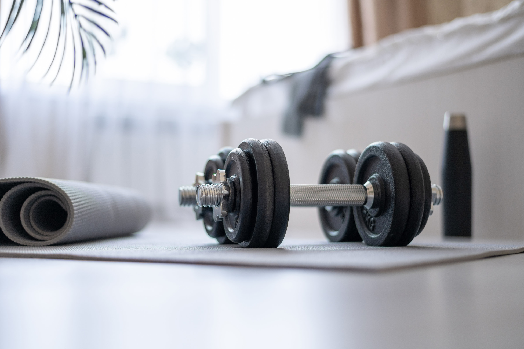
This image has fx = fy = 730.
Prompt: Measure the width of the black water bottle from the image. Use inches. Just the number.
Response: 2.3

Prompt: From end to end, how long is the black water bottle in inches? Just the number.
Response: 9.8

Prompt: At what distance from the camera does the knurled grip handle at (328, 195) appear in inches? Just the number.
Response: 45.7

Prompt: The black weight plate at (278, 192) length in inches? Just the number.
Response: 5.9

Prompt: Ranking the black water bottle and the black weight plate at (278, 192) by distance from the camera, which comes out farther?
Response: black water bottle

